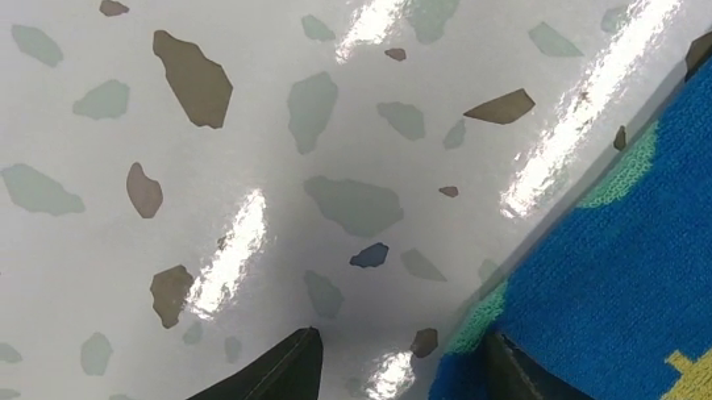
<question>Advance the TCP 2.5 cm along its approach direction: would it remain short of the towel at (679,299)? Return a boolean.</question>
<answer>False</answer>
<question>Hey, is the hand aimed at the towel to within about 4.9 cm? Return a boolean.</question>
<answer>False</answer>
